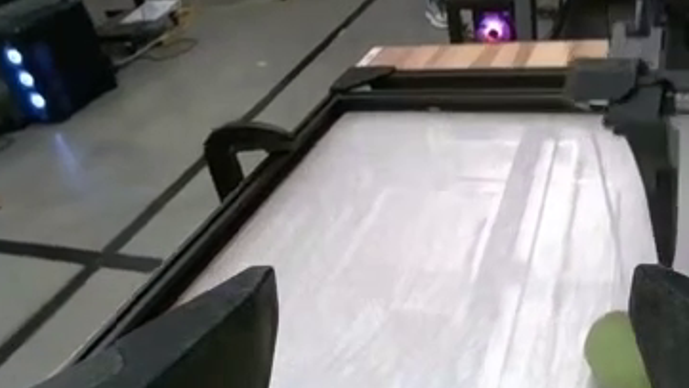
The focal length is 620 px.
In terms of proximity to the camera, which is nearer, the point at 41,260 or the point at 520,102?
the point at 520,102

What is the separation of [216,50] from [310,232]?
10.950 ft

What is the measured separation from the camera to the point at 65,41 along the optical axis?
3226mm

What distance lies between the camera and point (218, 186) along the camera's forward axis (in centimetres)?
65.4

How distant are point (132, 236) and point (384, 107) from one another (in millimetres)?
1700

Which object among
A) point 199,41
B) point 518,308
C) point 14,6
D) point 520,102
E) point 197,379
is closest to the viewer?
point 197,379

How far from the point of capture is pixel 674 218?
28.2cm

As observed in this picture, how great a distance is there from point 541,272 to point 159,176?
7.413 feet

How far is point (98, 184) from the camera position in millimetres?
2575

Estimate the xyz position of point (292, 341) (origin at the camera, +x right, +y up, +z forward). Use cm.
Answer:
(-3.3, -9.8, 41.6)

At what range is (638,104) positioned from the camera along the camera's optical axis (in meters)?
0.266

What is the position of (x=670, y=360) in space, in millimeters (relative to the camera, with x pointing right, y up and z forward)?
(49, -25, 89)

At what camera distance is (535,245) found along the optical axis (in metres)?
0.437

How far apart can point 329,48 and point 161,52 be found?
1169 millimetres

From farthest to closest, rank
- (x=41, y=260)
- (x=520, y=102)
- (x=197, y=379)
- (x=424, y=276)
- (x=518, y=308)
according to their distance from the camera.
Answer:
(x=41, y=260) > (x=520, y=102) > (x=424, y=276) > (x=518, y=308) > (x=197, y=379)

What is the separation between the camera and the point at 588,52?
66.8cm

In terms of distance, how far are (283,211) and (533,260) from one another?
0.747 feet

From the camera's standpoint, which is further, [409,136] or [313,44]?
[313,44]

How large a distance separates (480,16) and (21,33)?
2215 mm

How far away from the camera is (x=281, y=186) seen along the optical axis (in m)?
0.589

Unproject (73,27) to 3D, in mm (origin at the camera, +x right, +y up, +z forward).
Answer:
(-1378, 851, 3273)

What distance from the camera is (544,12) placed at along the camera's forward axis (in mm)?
2369

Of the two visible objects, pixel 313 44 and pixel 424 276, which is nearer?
pixel 424 276
